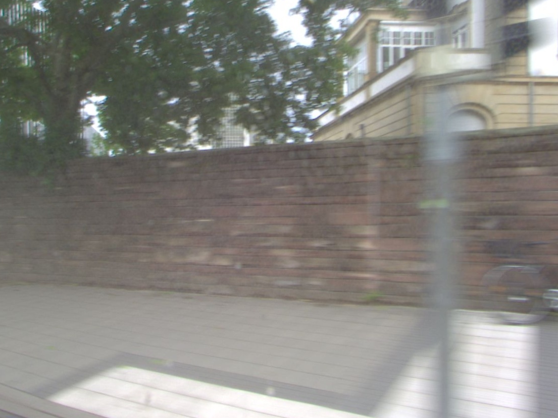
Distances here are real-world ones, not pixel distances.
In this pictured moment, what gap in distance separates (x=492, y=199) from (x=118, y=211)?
590cm

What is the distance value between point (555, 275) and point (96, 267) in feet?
23.4

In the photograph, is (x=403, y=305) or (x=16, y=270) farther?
(x=16, y=270)

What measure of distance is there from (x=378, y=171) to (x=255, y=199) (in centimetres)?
189

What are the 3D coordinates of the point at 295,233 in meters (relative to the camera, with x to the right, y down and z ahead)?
(0.24, 0.36, 7.57)

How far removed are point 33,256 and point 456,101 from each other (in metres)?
8.63

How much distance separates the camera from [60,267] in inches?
358

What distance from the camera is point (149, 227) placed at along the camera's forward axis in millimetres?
8418

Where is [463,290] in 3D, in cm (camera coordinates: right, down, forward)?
(117, 51, 334)

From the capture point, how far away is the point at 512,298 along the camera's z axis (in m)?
6.53

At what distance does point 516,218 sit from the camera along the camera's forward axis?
6638mm

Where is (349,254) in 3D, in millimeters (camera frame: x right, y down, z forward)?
(995, 633, 7269)

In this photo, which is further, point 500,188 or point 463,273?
point 500,188

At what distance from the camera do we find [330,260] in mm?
7388

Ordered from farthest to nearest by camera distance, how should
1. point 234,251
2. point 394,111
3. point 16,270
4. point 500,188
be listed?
point 394,111
point 16,270
point 234,251
point 500,188

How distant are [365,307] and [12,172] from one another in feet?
24.0

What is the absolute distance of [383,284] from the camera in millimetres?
7146

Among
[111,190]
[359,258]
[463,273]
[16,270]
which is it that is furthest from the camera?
[16,270]

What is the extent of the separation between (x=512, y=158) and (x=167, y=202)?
511cm

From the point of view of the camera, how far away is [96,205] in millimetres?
8804

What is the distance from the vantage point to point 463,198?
3.42m

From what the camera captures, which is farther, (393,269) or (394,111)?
(394,111)

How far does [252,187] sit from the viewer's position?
779 cm
